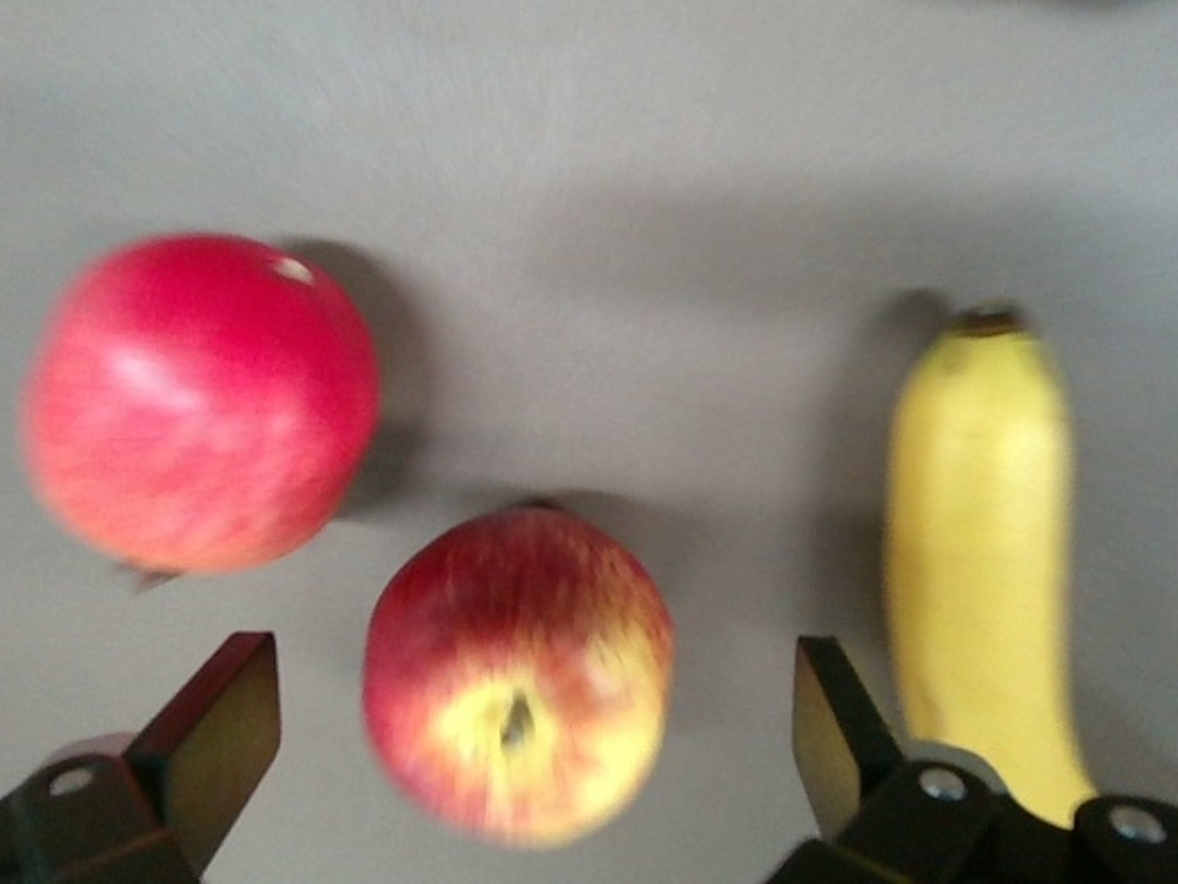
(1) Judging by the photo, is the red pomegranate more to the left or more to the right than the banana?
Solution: left
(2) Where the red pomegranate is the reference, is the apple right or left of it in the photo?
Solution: right
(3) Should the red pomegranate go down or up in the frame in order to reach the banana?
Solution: down
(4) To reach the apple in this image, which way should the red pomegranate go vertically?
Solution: down
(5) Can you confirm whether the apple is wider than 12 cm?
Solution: nope
